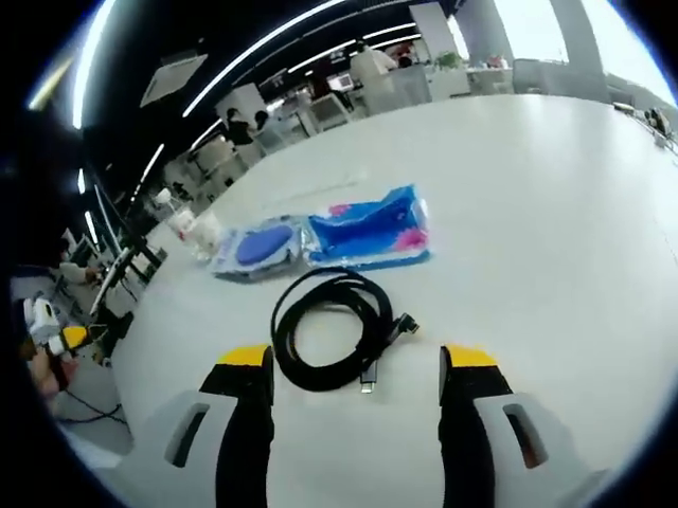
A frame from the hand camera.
far object point (199, 292) vs point (196, 202): point (196, 202)
deeper of point (290, 306) and point (191, 176): point (191, 176)
distance from camera to point (174, 180): 3.8 m
viewer distance to point (259, 76): 4.3 m
spatial distance point (174, 180) to point (305, 258): 5.6 m
